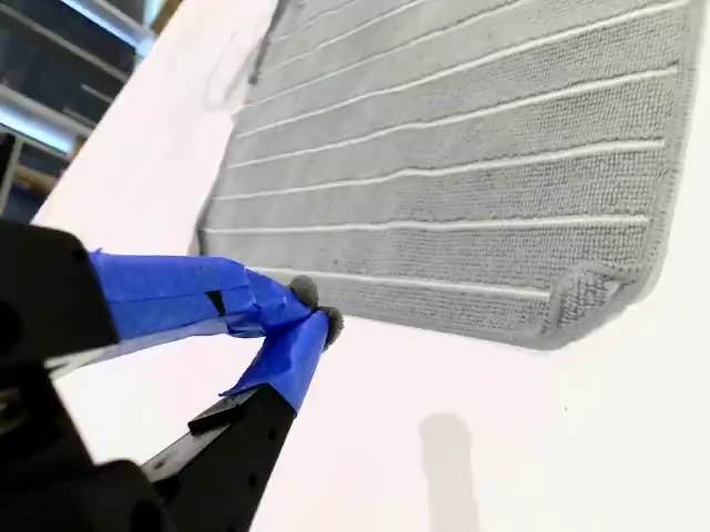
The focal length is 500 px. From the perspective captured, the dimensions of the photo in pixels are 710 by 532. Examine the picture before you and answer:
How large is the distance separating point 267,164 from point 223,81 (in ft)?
0.49

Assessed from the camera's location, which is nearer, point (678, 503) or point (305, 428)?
point (678, 503)

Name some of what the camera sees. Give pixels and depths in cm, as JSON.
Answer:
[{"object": "towel", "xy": [466, 177], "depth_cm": 19.6}]

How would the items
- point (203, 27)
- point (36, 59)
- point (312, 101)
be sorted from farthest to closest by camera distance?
point (36, 59) > point (203, 27) > point (312, 101)

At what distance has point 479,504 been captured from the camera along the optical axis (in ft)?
0.51

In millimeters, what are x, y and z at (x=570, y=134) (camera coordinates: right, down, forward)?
(71, -44, 170)

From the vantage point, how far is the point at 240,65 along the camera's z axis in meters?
0.41

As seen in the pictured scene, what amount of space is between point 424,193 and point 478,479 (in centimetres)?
11.1

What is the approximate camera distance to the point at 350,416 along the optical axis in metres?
0.20

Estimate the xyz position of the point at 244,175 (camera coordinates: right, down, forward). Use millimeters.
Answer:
(-77, -61, 338)

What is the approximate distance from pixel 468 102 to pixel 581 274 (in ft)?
0.30

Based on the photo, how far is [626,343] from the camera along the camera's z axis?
0.457 ft

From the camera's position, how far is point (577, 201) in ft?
0.53

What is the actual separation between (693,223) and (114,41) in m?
3.74

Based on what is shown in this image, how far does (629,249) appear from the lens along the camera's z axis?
146 millimetres

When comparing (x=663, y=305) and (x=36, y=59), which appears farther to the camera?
(x=36, y=59)

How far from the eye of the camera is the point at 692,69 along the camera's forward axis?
152mm

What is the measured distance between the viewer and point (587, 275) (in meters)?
0.15
